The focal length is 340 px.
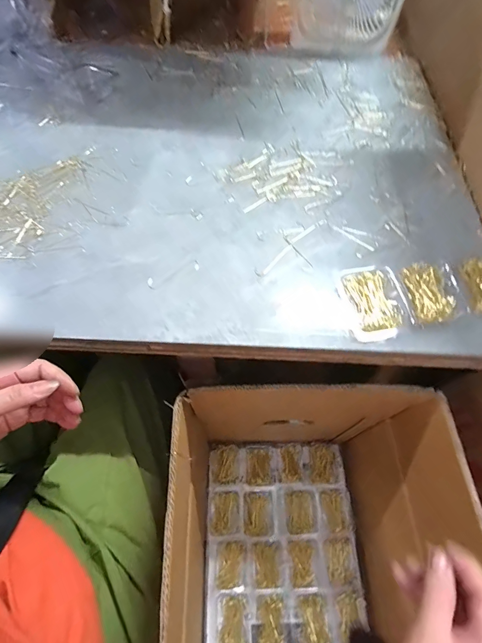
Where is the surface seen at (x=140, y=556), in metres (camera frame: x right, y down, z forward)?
(-0.123, 0.288, 0.413)

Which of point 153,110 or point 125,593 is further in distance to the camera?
point 153,110

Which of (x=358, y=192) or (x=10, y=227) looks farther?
(x=358, y=192)

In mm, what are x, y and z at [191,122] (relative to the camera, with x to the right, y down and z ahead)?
(-80, -324, 546)

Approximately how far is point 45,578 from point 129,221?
15.62 inches

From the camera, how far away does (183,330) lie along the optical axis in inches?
14.28

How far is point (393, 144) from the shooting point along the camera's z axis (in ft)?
1.712

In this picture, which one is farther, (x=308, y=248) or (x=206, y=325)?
(x=308, y=248)

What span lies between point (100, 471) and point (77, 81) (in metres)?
0.596

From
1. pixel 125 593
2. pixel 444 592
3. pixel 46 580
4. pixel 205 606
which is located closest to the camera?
pixel 444 592

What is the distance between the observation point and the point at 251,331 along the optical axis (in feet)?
1.197

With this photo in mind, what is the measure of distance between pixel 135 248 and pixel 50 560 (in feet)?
1.134

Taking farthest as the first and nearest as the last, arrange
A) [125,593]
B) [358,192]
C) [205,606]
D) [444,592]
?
[205,606]
[358,192]
[125,593]
[444,592]

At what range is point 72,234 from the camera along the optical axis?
42.3 cm

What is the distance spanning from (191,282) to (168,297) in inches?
1.30

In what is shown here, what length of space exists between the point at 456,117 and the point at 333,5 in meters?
0.330

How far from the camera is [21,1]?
0.583 m

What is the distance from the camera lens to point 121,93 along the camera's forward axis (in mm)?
563

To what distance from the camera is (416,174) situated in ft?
1.611

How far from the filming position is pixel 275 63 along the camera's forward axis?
621 millimetres

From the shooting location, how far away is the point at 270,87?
581 mm

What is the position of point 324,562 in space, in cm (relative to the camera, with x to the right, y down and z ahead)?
(15.9, 46.0, 64.2)

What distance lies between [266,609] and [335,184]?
2.409 feet
